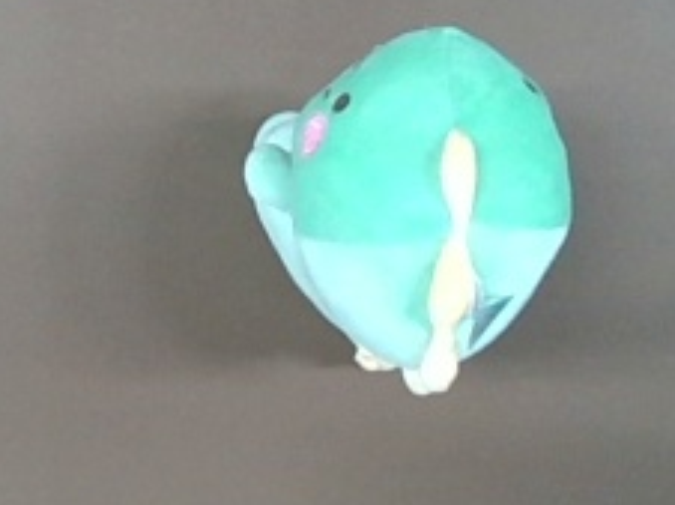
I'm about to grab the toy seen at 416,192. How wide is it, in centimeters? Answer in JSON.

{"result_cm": 11.6}

